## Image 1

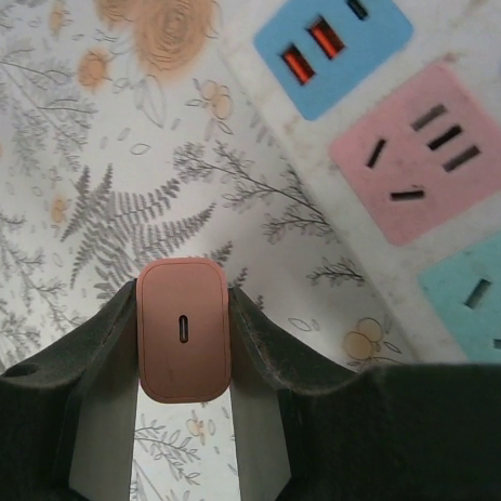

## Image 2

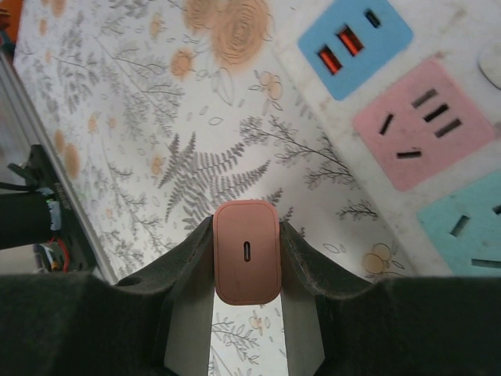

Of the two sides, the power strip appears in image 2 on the right.
